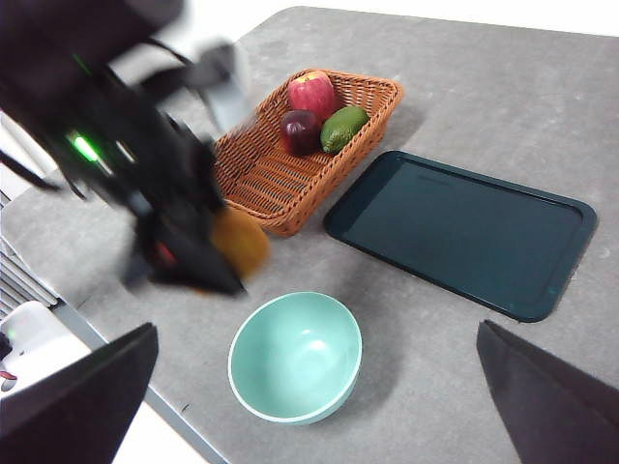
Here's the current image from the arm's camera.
Q1. In gripper-forward terms, how far away is the dark tray seen at <464, 233> from the tips in cm? Roughly is fine. Just the number.
A1. 34

Q2. Looking at the image, is the dark tray seen at <464, 233> situated on the gripper's left or right?
A2. right

